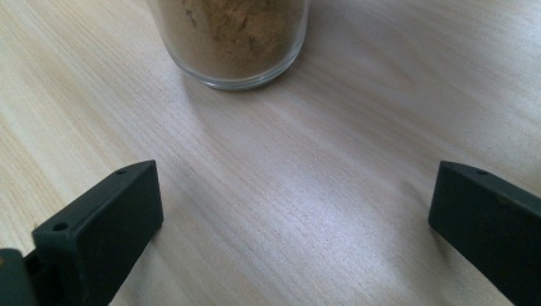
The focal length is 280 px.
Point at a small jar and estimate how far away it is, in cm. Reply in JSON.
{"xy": [231, 40], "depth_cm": 11.1}
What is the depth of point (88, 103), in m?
0.14
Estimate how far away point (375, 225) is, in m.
0.12
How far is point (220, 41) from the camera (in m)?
0.11
